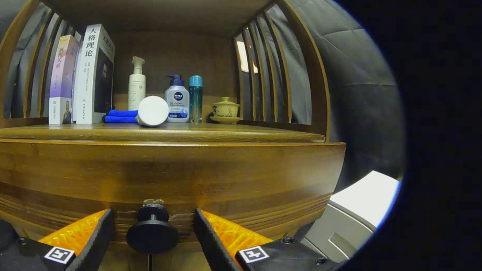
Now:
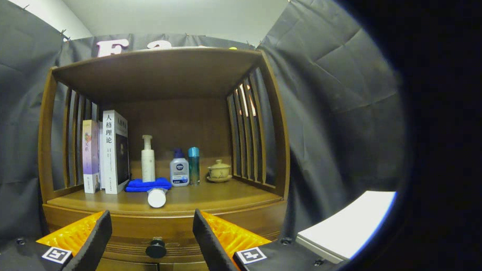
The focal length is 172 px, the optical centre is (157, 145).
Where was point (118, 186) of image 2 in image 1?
[94, 113]
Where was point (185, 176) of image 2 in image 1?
[185, 109]
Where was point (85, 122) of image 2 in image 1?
[61, 38]
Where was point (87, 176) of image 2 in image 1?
[53, 100]
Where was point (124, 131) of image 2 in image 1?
[110, 54]
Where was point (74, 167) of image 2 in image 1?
[40, 95]
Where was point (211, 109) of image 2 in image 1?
[215, 47]
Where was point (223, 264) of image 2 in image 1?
on the gripper
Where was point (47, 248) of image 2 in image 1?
on the gripper
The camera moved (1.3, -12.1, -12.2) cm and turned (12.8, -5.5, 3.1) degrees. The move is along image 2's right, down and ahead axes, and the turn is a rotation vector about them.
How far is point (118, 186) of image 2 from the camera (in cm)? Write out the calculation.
Same point in image 1: (94, 113)
Lens distortion: too large to triangulate
Depth by eye ~ 46.3 cm
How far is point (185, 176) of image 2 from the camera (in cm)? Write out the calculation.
Same point in image 1: (185, 109)
Lens distortion: too large to triangulate
Depth by eye ~ 53.0 cm
